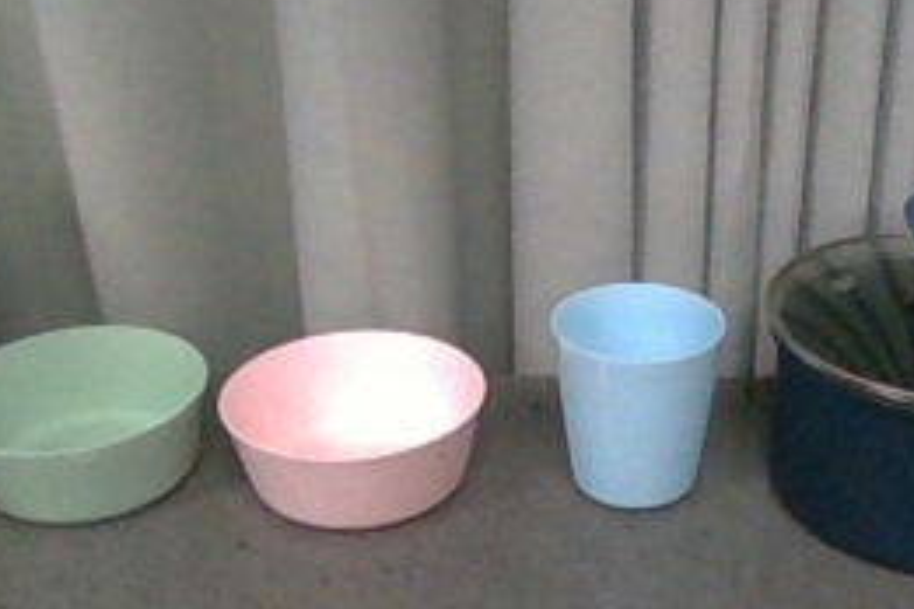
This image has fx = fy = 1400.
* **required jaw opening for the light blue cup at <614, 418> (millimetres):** 62
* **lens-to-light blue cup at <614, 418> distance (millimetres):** 591
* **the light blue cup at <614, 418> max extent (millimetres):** 103
